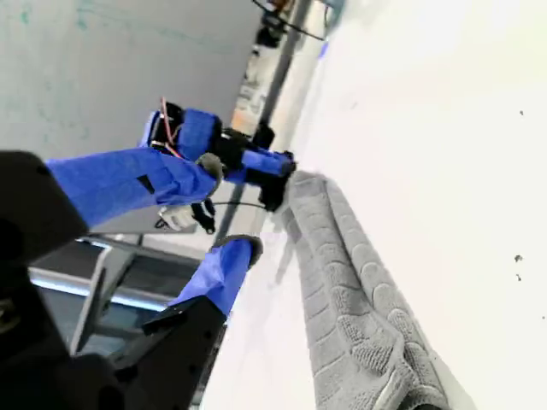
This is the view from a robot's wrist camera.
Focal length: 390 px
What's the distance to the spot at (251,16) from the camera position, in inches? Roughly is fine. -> Maybe 23 inches.
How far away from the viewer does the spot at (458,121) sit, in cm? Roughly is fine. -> Maybe 21 centimeters.
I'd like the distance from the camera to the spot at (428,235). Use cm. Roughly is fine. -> Its depth is about 21 centimeters.
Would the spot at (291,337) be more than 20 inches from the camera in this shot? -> No
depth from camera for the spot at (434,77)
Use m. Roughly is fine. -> I'd estimate 0.25 meters.
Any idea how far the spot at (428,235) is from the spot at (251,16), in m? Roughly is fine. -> Best guess: 0.49 meters.
